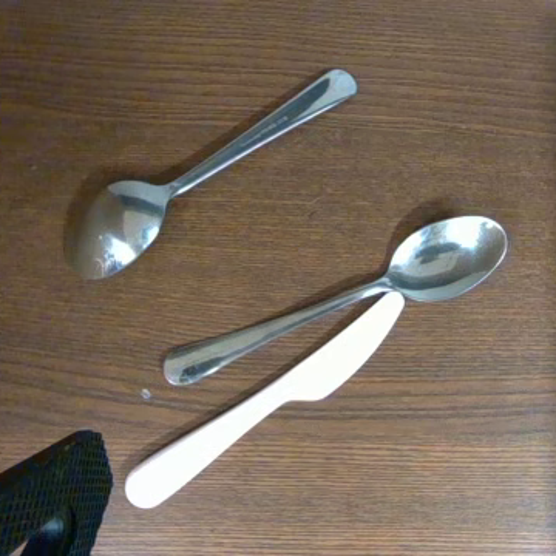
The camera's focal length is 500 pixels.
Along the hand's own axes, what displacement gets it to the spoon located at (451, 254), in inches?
right: 2.2 inches / down: 1.5 inches / forward: 7.3 inches

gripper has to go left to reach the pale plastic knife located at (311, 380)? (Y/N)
Y

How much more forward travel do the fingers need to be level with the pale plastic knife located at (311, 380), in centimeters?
14.8 centimeters

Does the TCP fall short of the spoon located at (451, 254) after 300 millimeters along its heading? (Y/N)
N

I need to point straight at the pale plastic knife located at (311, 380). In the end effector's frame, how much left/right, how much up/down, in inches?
left: 0.8 inches / down: 3.8 inches

